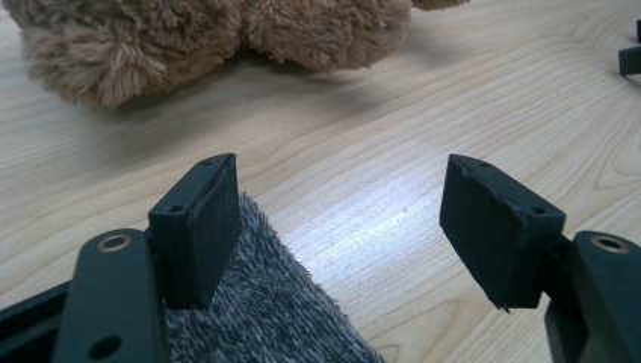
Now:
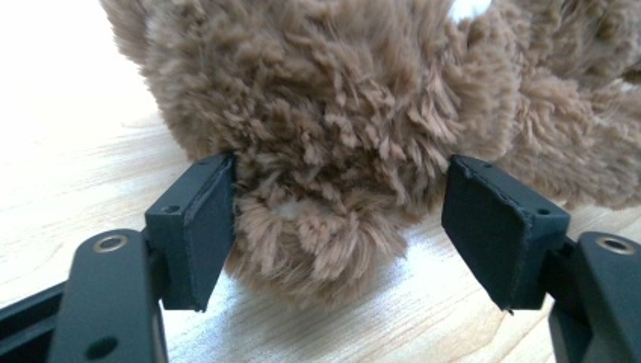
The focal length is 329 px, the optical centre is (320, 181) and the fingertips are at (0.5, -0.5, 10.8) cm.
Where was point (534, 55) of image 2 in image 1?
out of view
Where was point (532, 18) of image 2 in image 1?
out of view
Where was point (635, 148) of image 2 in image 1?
[337, 13]
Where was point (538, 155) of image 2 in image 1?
[283, 26]
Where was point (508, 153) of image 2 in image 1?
[267, 30]
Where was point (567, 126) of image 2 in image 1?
[292, 2]
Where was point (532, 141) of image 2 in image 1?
[275, 17]
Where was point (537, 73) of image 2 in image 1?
out of view
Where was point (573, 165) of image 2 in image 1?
[307, 31]
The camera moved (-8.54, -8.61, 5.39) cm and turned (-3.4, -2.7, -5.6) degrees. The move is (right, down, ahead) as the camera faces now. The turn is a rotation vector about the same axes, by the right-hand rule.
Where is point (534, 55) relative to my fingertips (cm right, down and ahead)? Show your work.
Same point in image 1: out of view, so can't triangulate
Estimated depth ≈ 12.2 cm
Right of the camera = (x − centre x) × depth ÷ focal length = (534 − 320) × 12.2 ÷ 329 = 7.9 cm
Down from the camera = (y − centre y) × depth ÷ focal length = (55 − 181) × 12.2 ÷ 329 = -4.7 cm
Offset = (right, down, depth) − fingertips = (7.9, -4.7, 12.2) − (0.5, -0.5, 10.8) = (7.4, -4.2, 1.4) cm
Would the fingertips close on that exact spot? no
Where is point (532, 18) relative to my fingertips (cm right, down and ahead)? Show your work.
Same point in image 1: out of view, so can't triangulate
Estimated depth ≈ 12.3 cm
Right of the camera = (x − centre x) × depth ÷ focal length = (532 − 320) × 12.3 ÷ 329 = 7.9 cm
Down from the camera = (y − centre y) × depth ÷ focal length = (18 − 181) × 12.3 ÷ 329 = -6.1 cm
Offset = (right, down, depth) − fingertips = (7.9, -6.1, 12.3) − (0.5, -0.5, 10.8) = (7.4, -5.6, 1.5) cm
Would the fingertips close on that exact spot? no
